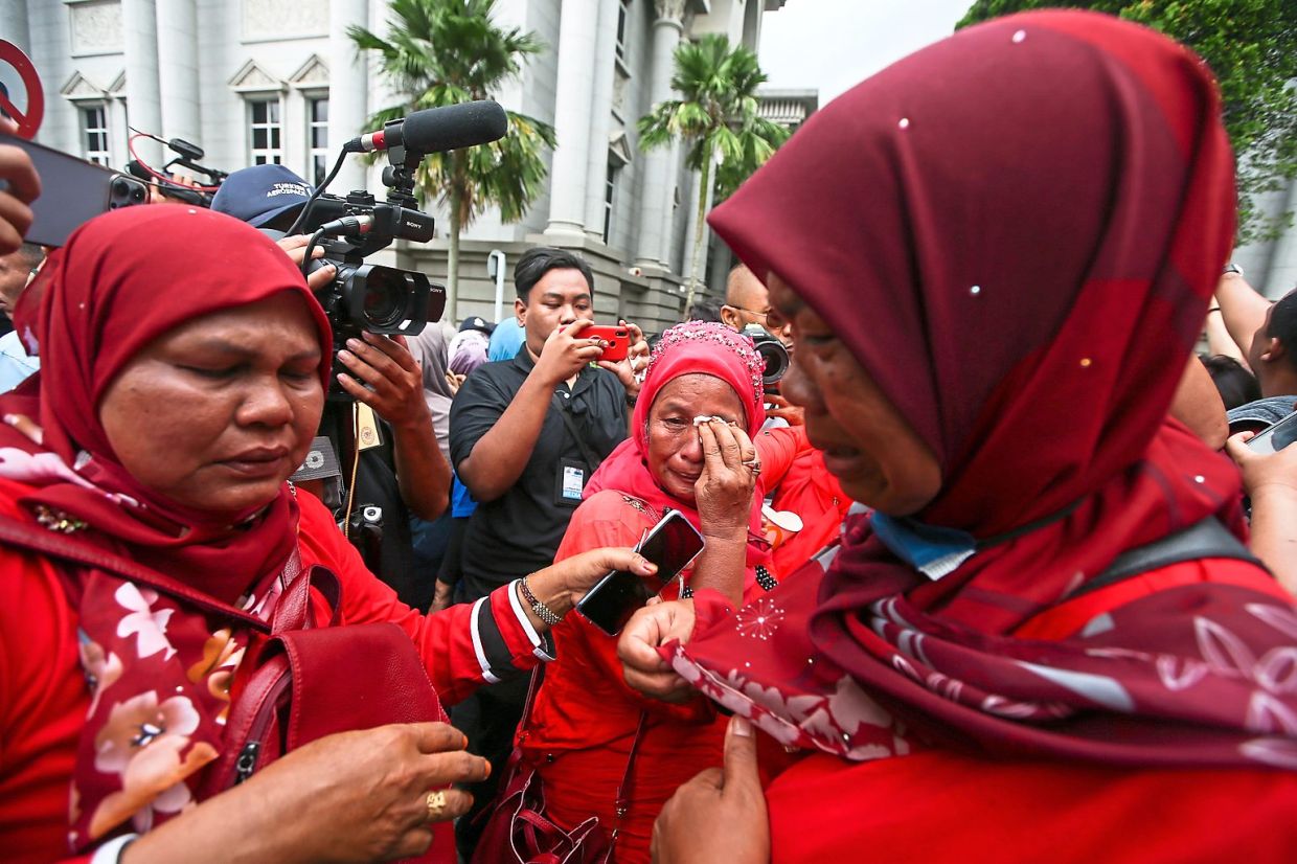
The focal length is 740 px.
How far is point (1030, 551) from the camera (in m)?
0.473
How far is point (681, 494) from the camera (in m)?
0.912
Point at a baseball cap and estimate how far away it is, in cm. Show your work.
Position in the image: (260, 194)
Edges: (211, 201), (310, 185)
Apparent size = sqrt((310 - 211)^2 + (201 - 185)^2) = 100 px
Physical size ≈ 15.2 cm
Depth = focal length * physical size / apparent size = 740 * 15.2 / 100 = 112.5 cm
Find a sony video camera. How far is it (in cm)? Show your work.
Position in the image: (388, 223)
Edges: (336, 350), (439, 109)
Apparent size = sqrt((439 - 336)^2 + (350 - 109)^2) = 262 px
Physical size ≈ 32.3 cm
Depth = focal length * physical size / apparent size = 740 * 32.3 / 262 = 91.2 cm
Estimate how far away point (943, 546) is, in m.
0.501
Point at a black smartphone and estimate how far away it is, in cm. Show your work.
Position in the image: (636, 588)
Edges: (592, 622), (691, 525)
Apparent size = sqrt((691 - 592)^2 + (622 - 525)^2) = 139 px
Physical size ≈ 14.3 cm
Depth = focal length * physical size / apparent size = 740 * 14.3 / 139 = 76.1 cm
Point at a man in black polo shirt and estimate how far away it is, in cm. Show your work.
Position in the image: (533, 460)
Edges: (460, 849), (569, 253)
Apparent size = sqrt((569 - 460)^2 + (849 - 253)^2) = 606 px
Physical size ≈ 103.4 cm
Depth = focal length * physical size / apparent size = 740 * 103.4 / 606 = 126.3 cm
